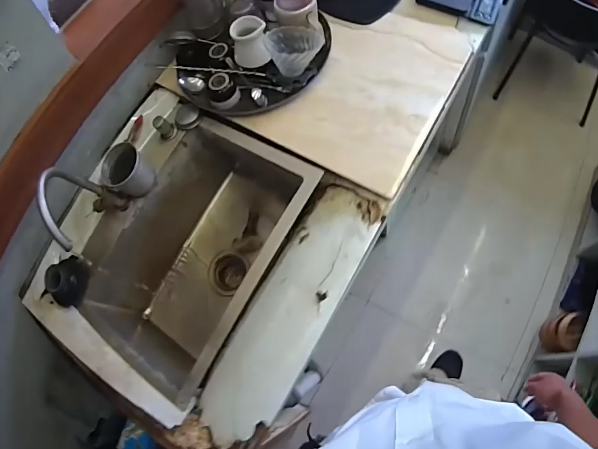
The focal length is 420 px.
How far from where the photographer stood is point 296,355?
0.678 meters

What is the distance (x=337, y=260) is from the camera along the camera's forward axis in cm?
71.0

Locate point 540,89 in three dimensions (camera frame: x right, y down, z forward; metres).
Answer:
(1.129, -0.636, 1.653)

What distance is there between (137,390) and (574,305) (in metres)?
1.328

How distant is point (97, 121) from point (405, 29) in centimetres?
68.4

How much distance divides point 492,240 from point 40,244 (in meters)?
1.482

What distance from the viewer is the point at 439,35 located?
0.794 m

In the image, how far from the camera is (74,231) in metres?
0.832

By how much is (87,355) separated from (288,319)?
0.410m

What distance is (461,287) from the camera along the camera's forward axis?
4.826ft

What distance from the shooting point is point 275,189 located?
3.084 feet

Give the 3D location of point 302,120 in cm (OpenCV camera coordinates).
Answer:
(0.4, -19.7, 77.6)

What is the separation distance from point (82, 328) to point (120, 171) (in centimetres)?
31.8

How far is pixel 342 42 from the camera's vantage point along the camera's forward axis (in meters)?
0.805

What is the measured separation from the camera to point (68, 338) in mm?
714

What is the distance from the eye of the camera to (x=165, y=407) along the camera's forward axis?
643 mm

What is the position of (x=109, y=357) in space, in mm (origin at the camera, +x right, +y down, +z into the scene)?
(-368, 255, 709)
